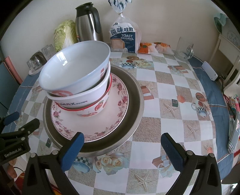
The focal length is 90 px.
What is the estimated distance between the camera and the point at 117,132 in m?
0.152

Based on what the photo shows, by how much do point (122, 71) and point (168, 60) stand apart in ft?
0.895

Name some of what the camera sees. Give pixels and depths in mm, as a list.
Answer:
- stacked bowls (78, 84): 86 mm

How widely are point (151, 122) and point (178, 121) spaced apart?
7.9cm

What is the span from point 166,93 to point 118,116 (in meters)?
0.173

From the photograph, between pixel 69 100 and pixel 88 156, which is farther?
pixel 88 156

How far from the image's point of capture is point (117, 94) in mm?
211

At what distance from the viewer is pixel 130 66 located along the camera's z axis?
1.051 feet

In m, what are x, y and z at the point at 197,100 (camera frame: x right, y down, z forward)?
(0.260, -0.020, 0.239)

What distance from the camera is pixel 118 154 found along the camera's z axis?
0.177 meters

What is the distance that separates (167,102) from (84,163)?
26.5cm

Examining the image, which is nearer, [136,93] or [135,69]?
[136,93]

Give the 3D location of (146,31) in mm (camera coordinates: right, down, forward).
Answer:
(135, -411, 373)

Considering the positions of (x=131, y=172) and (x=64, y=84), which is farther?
(x=131, y=172)

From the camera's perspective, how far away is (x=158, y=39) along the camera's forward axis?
40.3cm

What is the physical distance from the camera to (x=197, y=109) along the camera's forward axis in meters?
0.222

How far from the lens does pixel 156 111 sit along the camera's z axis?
0.743 ft

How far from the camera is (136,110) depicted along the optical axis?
171 mm
